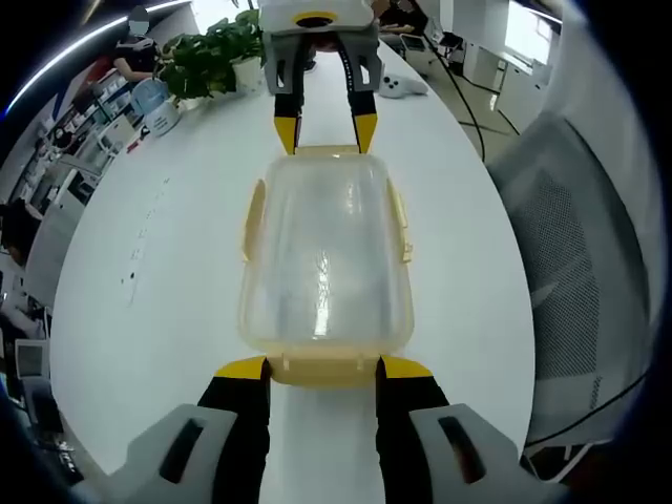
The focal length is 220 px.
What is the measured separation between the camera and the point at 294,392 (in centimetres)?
18.3

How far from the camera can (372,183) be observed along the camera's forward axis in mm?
206

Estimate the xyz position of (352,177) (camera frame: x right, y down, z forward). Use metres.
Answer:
(0.020, -0.075, 0.208)

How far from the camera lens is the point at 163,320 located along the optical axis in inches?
8.88

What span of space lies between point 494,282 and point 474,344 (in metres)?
0.079

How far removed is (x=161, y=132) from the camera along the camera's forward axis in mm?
468

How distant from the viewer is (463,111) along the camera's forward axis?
1.635 meters

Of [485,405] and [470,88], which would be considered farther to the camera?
[470,88]

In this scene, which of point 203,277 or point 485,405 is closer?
point 485,405

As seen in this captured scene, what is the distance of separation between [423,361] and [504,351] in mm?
104

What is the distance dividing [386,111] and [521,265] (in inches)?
14.47

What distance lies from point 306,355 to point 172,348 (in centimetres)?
22.1

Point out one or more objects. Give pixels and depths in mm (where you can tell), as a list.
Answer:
- clear plastic container [323,252]
- white table [158,273]: 257 mm
- potted plant [210,53]
- grey mesh chair [572,242]

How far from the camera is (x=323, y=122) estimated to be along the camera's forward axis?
0.364m

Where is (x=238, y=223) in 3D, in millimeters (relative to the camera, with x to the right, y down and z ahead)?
(-123, -42, 277)

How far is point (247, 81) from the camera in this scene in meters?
0.433

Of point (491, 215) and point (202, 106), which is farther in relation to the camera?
point (202, 106)

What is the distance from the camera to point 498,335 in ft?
0.605
